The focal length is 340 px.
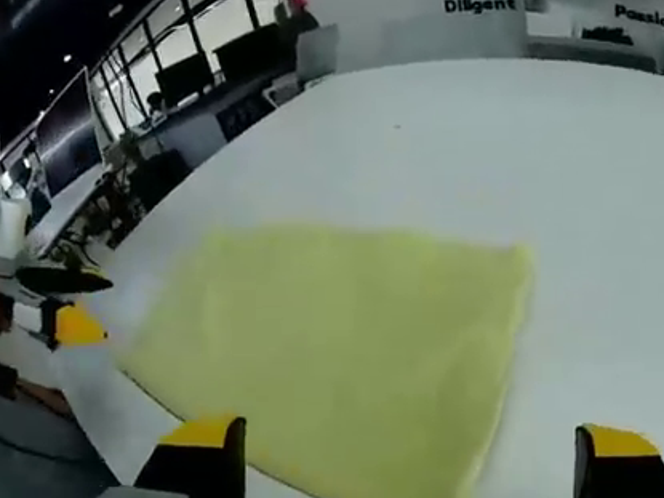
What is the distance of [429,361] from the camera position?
0.200 m

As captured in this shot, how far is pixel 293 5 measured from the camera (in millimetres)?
2097

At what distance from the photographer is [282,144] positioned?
2.090 feet

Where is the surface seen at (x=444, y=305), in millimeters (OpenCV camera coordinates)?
(80, 40, 229)

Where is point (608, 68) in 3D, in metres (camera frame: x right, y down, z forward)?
(0.742, -0.552, 0.614)

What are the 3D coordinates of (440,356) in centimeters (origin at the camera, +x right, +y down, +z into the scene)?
(6.8, 6.9, 20.0)

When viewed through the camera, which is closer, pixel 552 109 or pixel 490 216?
pixel 490 216

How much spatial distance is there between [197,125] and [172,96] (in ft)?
2.394

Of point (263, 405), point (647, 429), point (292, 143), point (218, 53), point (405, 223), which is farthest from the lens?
point (218, 53)

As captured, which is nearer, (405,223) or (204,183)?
(405,223)

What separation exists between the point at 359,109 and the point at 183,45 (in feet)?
14.507

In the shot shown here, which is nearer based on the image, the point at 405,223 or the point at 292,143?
the point at 405,223

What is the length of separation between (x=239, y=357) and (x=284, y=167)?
1.156 feet

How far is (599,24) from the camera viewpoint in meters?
1.289

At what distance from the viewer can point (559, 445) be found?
0.127 meters

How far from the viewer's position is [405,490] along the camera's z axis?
14.4cm

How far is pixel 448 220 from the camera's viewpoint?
29.8cm

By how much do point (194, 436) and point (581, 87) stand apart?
0.799 m

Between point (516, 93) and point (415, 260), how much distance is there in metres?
0.488

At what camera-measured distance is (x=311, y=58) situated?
2.108m

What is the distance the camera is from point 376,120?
575 mm

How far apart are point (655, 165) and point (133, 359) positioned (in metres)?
0.648

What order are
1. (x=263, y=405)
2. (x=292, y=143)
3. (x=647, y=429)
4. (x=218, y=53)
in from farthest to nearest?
(x=218, y=53)
(x=292, y=143)
(x=263, y=405)
(x=647, y=429)
